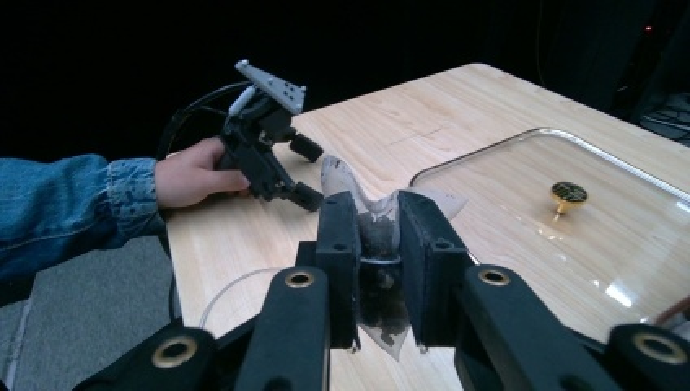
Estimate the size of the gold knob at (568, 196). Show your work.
Actual size: about 2.8 cm
Edge pixels: (562, 182), (574, 207)
Size in the image = sqrt((574 - 562)^2 + (207 - 182)^2) = 28 px
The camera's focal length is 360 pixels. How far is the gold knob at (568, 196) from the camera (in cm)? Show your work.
Depth = focal length * actual size / size in the image = 360 * 2.8 / 28 = 36.0 cm
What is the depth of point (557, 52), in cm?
146.6
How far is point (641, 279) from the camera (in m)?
0.304
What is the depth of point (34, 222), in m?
0.322
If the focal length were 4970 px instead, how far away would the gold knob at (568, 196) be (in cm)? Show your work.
Depth = focal length * actual size / size in the image = 4970 * 2.8 / 28 = 497.0 cm
